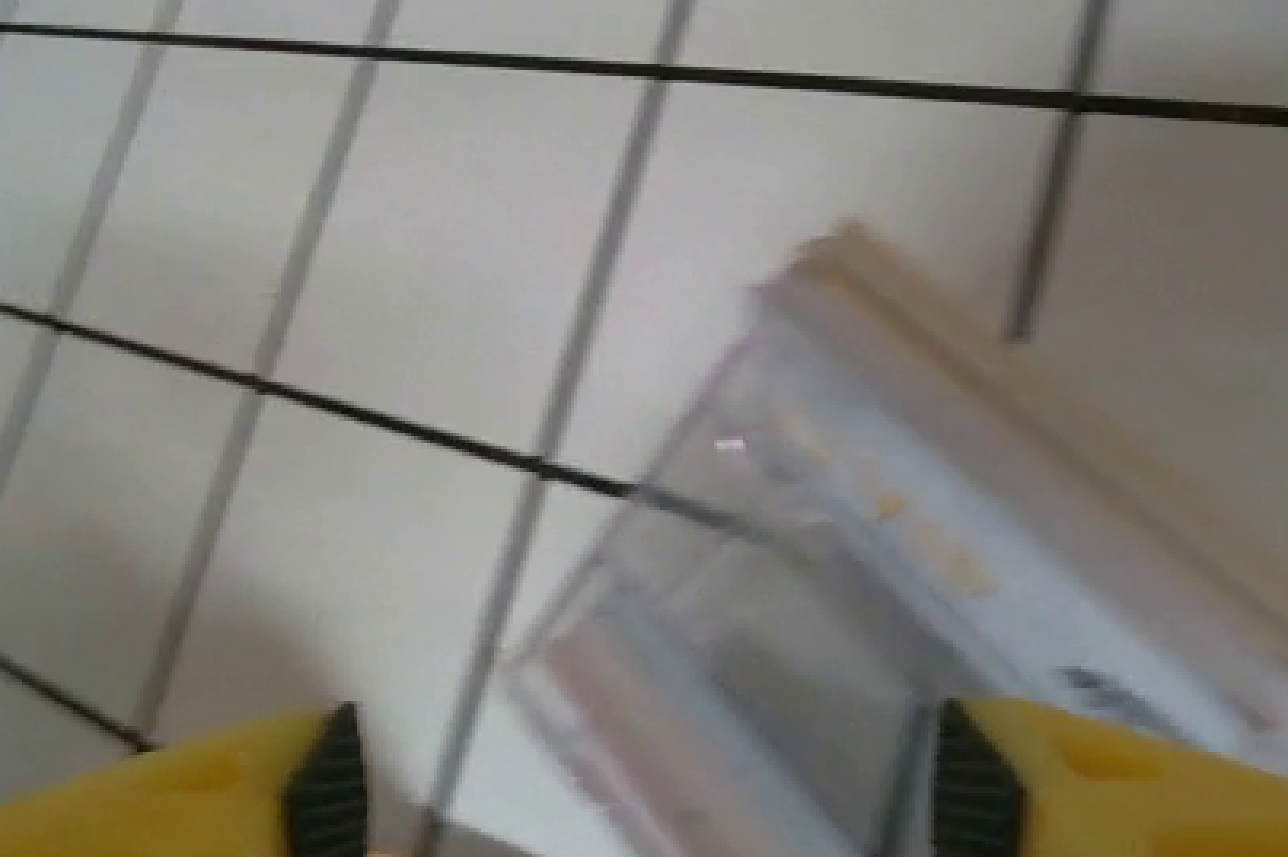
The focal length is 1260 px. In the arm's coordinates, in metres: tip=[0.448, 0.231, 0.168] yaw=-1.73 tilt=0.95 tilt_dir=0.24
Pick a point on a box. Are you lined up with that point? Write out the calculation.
Box: pixel (942, 581)
Where the gripper would land, going straight down: (1076, 793)
Offset right in the image ≈ -0.004 m
Offset up in the image ≈ 0.029 m
Image right, in the arm's axes = (cos(yaw), sin(yaw)) = (cos(-1.73), sin(-1.73)) = (-0.159, -0.987)
Image up, in the arm's axes = (-sin(yaw), cos(yaw)) = (0.987, -0.159)
Move = offset right × image right + offset up × image up = -0.004 × (-0.159, -0.987) + 0.029 × (0.987, -0.159) = (0.029, -0.001) m
Goal = tip + move = (0.448, 0.231) + (0.029, -0.001) = (0.477, 0.230) m
Distance to move = √(0.029² + (-0.001)²) = 0.029 m
Lined up (within 0.02 m)? 0.029 ≥ 0.02, so no
